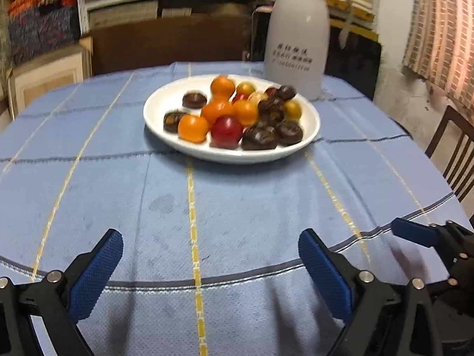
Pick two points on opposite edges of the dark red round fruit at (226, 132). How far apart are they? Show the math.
Physical size ≈ 3.7 cm
Edges: (210, 132), (242, 132)
Size in pixels = 242 - 210 = 32 px
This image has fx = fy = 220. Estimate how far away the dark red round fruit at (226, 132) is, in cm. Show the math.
Depth = focal length * physical size / size in pixels = 220 * 3.7 / 32 = 25.4 cm
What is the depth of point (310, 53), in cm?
34.3
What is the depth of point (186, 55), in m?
1.034
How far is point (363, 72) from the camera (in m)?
1.146
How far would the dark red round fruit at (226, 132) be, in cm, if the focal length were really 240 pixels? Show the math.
Depth = focal length * physical size / size in pixels = 240 * 3.7 / 32 = 27.8 cm
